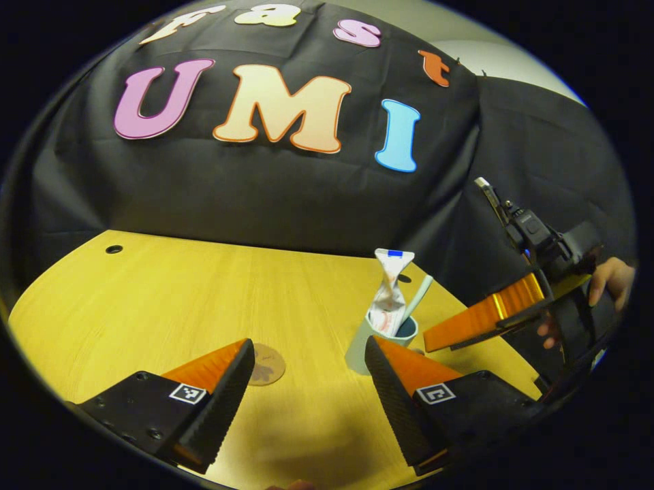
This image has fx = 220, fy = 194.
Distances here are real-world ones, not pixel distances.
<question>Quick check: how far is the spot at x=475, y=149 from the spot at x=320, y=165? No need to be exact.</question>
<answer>The spot at x=475, y=149 and the spot at x=320, y=165 sit about 734 mm from each other.</answer>
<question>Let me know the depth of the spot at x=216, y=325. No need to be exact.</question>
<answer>Looking through the camera, the spot at x=216, y=325 is about 297 mm away.</answer>
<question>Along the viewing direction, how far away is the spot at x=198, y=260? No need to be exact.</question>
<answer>The distance between the lens and the spot at x=198, y=260 is 473 mm.</answer>
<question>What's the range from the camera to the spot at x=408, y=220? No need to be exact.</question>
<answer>In camera coordinates, the spot at x=408, y=220 has a depth of 798 mm.</answer>
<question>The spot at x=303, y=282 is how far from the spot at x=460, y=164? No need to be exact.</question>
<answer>Between the spot at x=460, y=164 and the spot at x=303, y=282, the distance is 837 mm.</answer>
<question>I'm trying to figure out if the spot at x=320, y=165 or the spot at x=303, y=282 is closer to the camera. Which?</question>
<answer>Comparing the spot at x=320, y=165 with the spot at x=303, y=282, the nearer to the camera is the spot at x=303, y=282.</answer>
